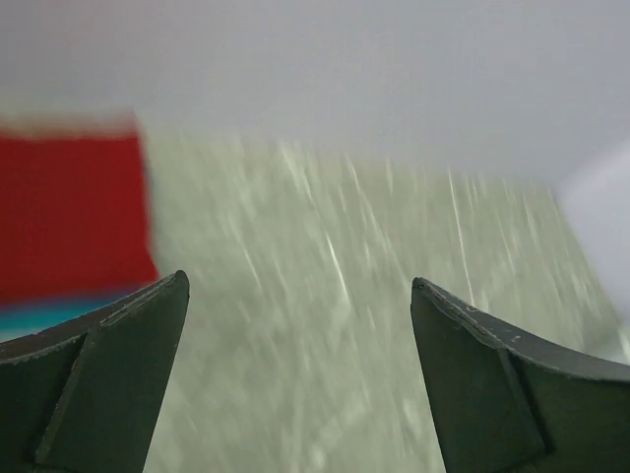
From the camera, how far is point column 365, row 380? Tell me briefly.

Roughly 0.503 m.

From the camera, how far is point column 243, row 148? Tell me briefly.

Roughly 0.602 m.

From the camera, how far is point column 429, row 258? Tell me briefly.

Roughly 0.673 m.

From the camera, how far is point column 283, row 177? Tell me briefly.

Roughly 0.642 m.

